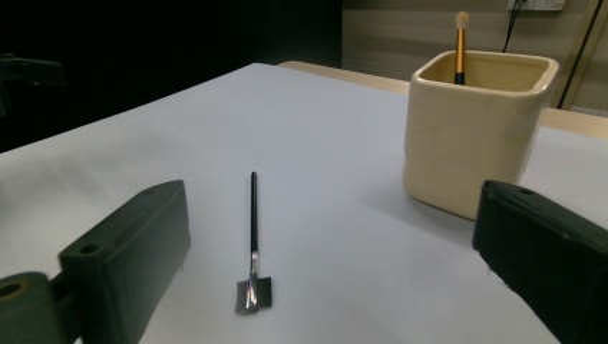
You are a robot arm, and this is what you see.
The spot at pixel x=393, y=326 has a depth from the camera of 18.9 centimeters.
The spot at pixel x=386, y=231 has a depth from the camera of 25.2 centimeters.
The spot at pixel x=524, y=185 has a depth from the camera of 27.6 centimeters.
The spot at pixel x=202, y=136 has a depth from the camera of 43.1 centimeters.
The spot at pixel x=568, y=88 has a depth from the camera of 117.9 centimeters.
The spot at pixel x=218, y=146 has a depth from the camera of 40.3 centimeters.
